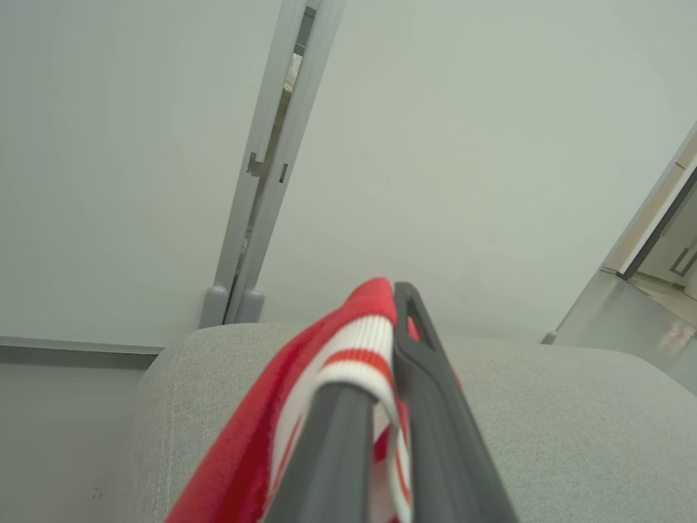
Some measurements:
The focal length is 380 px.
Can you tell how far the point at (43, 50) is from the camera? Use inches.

19.9 inches, roughly.

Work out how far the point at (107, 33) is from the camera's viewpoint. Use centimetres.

About 51.5 centimetres.

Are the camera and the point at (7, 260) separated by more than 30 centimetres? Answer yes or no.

Yes

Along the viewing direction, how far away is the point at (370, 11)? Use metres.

0.585 metres from the camera.

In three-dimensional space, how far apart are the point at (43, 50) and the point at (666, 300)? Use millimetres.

Around 4513 millimetres.

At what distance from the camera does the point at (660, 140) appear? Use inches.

The camera is 35.3 inches from the point at (660, 140).

